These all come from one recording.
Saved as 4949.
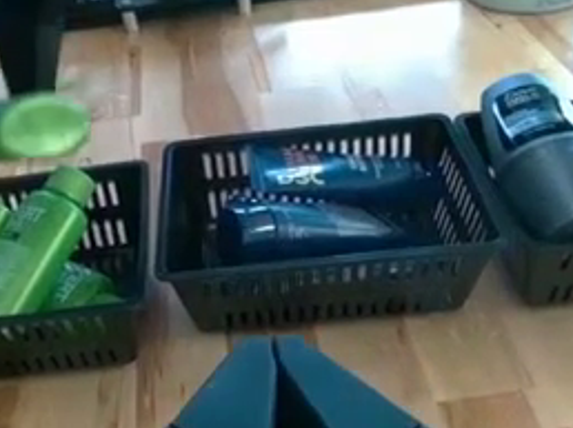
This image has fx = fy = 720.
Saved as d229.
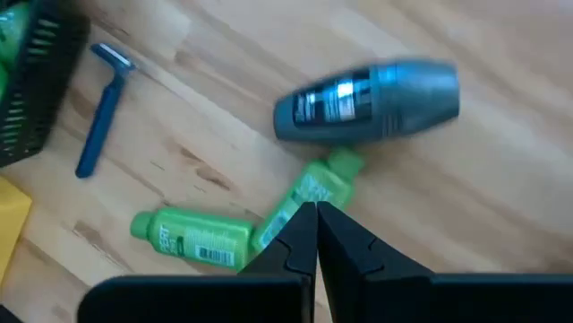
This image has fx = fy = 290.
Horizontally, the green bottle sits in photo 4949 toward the left.
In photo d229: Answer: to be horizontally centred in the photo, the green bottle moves right.
